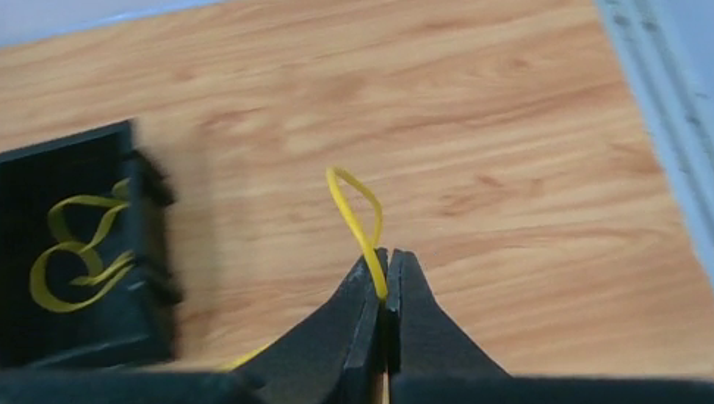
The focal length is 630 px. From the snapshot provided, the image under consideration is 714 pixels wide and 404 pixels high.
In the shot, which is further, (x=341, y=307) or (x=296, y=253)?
(x=296, y=253)

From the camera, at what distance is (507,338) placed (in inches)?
17.85

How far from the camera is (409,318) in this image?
0.10 metres

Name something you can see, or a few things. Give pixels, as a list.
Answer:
- yellow cable (354, 213)

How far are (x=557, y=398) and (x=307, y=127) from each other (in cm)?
54.3

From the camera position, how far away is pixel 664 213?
472 millimetres

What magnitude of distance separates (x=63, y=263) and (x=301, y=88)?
0.813 feet

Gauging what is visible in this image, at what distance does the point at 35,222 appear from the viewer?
53.7cm

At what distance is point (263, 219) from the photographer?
1.751ft

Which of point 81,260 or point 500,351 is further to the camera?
point 81,260

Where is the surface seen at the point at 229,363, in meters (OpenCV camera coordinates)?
(-0.092, 0.119, 0.482)

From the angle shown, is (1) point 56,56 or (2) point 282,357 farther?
(1) point 56,56

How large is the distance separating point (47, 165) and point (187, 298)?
0.500ft

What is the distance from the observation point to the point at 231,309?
0.50m

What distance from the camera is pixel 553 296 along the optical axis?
18.14 inches

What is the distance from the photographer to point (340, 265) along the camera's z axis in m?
0.50

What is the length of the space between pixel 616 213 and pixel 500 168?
0.10 meters

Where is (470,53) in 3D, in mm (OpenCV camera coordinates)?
(106, -137, 571)
